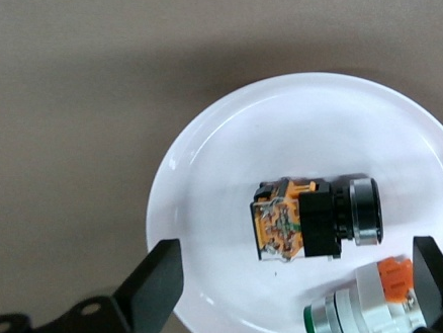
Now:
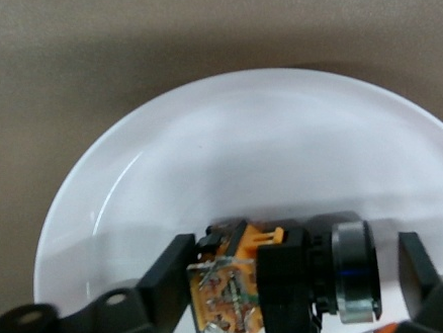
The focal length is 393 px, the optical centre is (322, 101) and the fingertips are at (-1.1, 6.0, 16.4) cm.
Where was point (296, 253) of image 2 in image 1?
[325, 196]
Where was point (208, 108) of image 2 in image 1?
[262, 100]
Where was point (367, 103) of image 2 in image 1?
[375, 97]
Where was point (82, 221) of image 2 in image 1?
[176, 176]
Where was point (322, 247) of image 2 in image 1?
[343, 194]
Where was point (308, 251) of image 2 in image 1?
[333, 197]
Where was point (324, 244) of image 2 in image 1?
[344, 192]
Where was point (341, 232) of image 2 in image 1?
[355, 185]
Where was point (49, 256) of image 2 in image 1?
[155, 199]
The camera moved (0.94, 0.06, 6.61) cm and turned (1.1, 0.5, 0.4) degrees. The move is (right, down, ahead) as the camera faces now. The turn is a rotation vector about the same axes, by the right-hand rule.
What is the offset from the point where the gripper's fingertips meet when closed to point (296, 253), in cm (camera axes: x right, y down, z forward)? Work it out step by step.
Same point in image 1: (325, 196)
Lens distortion: small
Without the rotation = (325, 196) rotated by (-1.1, -0.5, -0.4) degrees = (322, 204)
Disparity in y = 204 − 253 = -49 px
Pixels from centre = 204 − 101 = 103 px
Depth = (focal length × move down − pixels from centre × move ahead) ÷ disparity = (393 × 0.06 − 103 × 6.61) ÷ (-49) = (23.58 − 680.83) ÷ (-49) = -657.25 ÷ (-49) = 13.4 cm
Right of the camera = (x − centre x) × depth ÷ focal length = (296 − 322) × 13.4 ÷ 393 = -0.9 cm
Down from the camera = (y − centre y) × depth ÷ focal length = (253 − 101) × 13.4 ÷ 393 = 5.2 cm
From the fingertips = (right, down, depth) − fingertips = (-0.9, 5.2, 13.4) − (-1.1, 6.0, 16.4) = (0.2, -0.8, -3.0) cm
Between the fingers? maybe
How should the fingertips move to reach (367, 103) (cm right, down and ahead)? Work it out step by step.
Same point in image 1: (375, 97)
Lens distortion: small
Without the rotation = (375, 97) rotated by (-1.1, -0.5, -0.4) degrees = (372, 104)
Disparity in x = 372 − 367 = 5 px, too small to triangulate
Depth by eye ≈ 14.6 cm
Right of the camera = (x − centre x) × depth ÷ focal length = (367 − 322) × 14.6 ÷ 393 = 1.7 cm
Down from the camera = (y − centre y) × depth ÷ focal length = (103 − 101) × 14.6 ÷ 393 = 0.1 cm
From the fingertips = (right, down, depth) − fingertips = (1.7, 0.1, 14.6) − (-1.1, 6.0, 16.4) = (2.8, -5.9, -1.8) cm
Between the fingers? no
